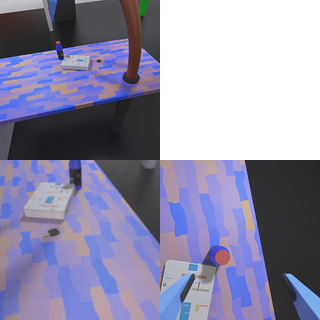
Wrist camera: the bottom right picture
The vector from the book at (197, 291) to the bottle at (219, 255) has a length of 14.8 centimeters.
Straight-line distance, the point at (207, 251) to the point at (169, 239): 10.2 centimeters.
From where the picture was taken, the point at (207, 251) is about 41.0 centimeters away.
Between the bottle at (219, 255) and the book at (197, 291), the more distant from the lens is the book.
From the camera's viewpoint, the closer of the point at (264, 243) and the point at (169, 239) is the point at (169, 239).
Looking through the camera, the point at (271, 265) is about 117.8 centimeters away.
